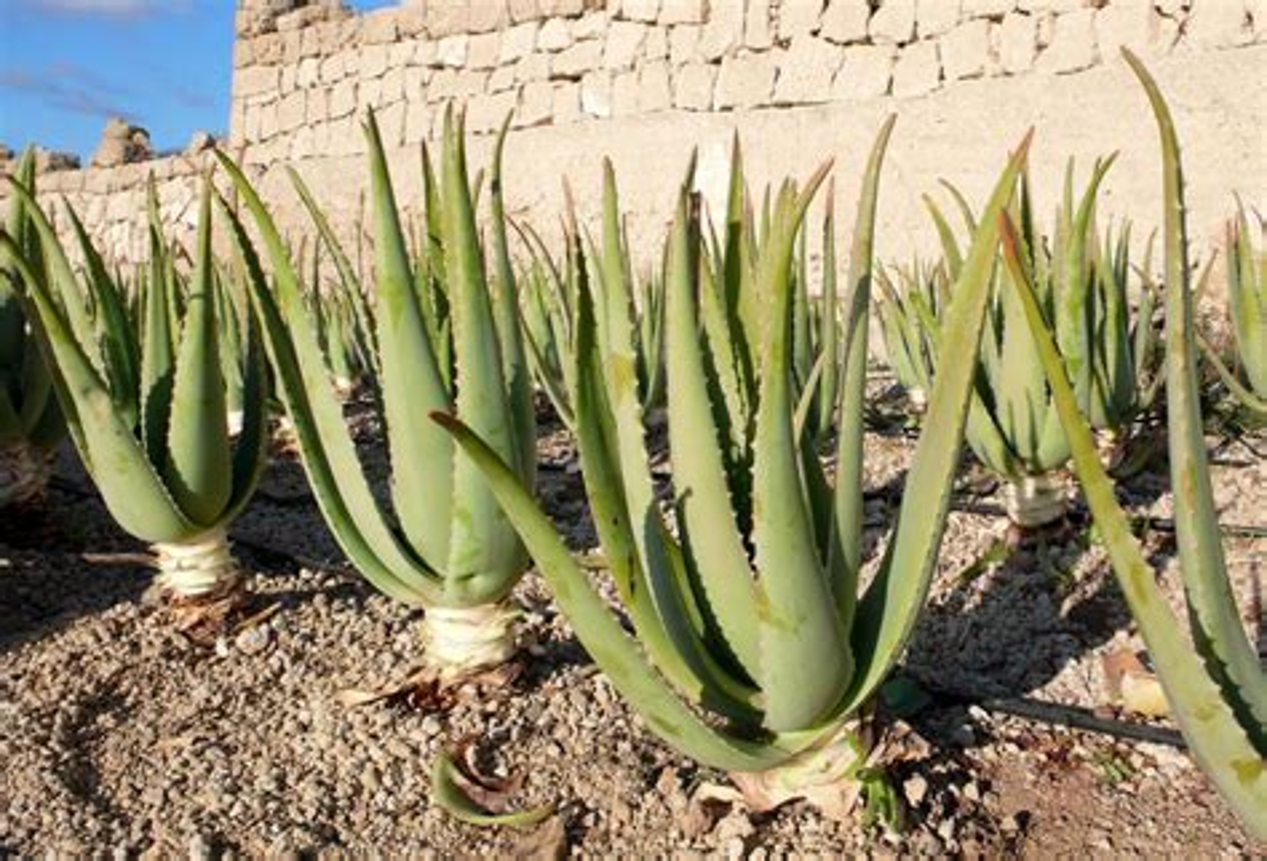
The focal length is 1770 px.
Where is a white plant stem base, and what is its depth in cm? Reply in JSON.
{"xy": [808, 776], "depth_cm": 148.0}
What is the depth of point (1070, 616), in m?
1.962
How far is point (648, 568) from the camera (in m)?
1.421
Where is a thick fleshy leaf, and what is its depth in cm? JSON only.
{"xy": [931, 463], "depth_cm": 135.5}
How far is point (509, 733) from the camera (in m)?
1.690
